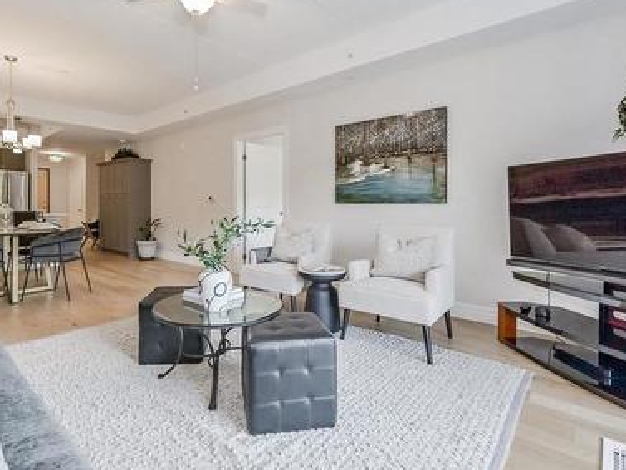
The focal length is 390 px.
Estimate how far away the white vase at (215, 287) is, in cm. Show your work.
Opposite edges: (215, 270), (215, 312)
Physical size ≈ 24.5 cm
Apparent size = 312 − 270 = 42 px
Depth = focal length × physical size / apparent size = 390 × 24.5 / 42 = 227.5 cm
